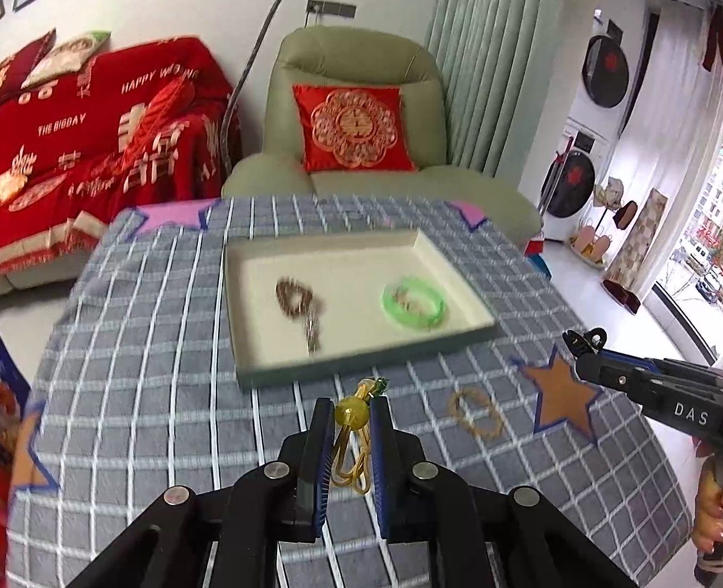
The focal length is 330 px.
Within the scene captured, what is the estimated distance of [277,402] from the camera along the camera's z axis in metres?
0.266

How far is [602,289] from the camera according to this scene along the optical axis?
176.2 centimetres

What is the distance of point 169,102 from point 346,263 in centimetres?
89.2

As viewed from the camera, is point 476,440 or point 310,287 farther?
point 310,287

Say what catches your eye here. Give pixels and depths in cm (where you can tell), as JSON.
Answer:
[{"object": "yellow bead", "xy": [350, 414], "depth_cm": 11.6}, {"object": "brown bead bracelet", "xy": [297, 300]}, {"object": "checked cloth", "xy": [137, 385], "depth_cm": 24.6}, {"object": "green bangle", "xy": [416, 305]}, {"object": "orange star", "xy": [562, 395], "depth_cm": 31.8}, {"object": "tray", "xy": [366, 361], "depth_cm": 29.6}]

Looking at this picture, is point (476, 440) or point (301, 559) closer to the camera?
point (301, 559)

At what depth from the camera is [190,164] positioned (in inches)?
30.17

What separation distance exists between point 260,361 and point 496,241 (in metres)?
0.482

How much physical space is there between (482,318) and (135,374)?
0.382 metres

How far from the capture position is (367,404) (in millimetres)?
120

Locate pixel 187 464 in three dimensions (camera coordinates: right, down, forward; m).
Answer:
(-0.137, 0.131, 0.205)

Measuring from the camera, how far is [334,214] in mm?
543

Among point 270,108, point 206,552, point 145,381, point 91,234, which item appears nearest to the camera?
point 206,552

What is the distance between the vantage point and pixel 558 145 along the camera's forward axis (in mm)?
1268

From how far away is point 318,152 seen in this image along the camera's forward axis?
3.300ft

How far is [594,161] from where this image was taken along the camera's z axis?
1.610 metres

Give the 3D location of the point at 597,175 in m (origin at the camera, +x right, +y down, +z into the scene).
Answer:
(1.597, -0.845, 1.700)

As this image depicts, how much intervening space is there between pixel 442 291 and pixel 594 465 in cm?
29.2
